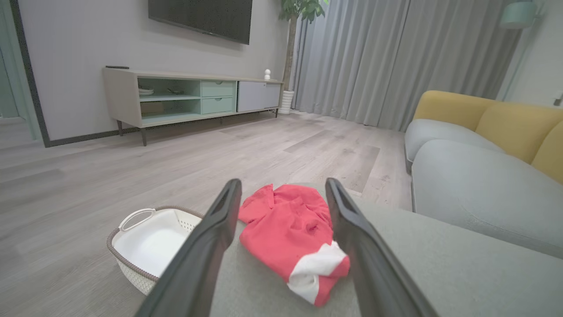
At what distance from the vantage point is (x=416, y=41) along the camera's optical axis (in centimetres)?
295.2

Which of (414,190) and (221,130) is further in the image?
(221,130)

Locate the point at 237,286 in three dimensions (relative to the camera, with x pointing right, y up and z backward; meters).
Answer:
(-0.055, -0.147, -0.265)

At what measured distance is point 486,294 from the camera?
271 millimetres

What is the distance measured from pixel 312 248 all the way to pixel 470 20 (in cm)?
392.2

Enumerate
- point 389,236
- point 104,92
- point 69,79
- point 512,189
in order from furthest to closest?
point 104,92
point 69,79
point 512,189
point 389,236

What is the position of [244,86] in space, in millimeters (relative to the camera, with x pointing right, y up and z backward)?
(-387, 851, -2251)

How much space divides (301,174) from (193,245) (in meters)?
1.399

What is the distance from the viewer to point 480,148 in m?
1.250

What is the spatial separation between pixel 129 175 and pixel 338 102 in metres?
3.294

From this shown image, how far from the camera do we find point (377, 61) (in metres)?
3.236

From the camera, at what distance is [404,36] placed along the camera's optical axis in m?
2.995

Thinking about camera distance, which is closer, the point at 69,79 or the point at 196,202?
the point at 196,202

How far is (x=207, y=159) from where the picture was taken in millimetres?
1492

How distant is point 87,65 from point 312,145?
182.1 cm

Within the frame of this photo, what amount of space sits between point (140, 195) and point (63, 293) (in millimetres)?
526

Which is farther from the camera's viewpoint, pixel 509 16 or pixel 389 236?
pixel 509 16

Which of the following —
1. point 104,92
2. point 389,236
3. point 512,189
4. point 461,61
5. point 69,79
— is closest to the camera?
point 389,236

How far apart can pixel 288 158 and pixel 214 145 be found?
2.033 ft

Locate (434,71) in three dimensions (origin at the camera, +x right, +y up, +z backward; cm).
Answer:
(216.3, 136.3, -295.7)

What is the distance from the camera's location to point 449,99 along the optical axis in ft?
7.531

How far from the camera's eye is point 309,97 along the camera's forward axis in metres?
3.864

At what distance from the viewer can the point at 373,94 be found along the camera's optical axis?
3373 mm
